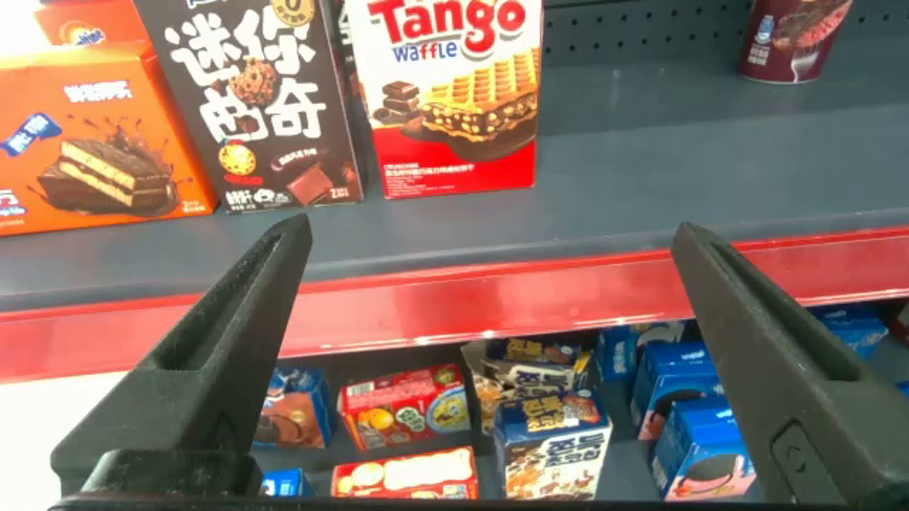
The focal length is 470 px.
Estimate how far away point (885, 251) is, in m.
0.259
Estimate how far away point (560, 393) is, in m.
0.483
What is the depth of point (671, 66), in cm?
46.3
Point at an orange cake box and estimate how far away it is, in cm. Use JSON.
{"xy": [85, 135], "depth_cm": 26.9}
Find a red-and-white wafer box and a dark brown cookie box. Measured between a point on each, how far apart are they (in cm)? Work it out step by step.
Red-and-white wafer box: at (455, 92), depth ≈ 26.0 cm
Dark brown cookie box: at (256, 105), depth ≈ 25.9 cm
Offset in the image plane ≈ 10.9 cm
Depth offset = 26.0 - 25.9 = 0.1 cm
Straight-line distance = √(offset in the image plane² + depth offset²) = √(10.9² + 0.1²) = 10.9 cm
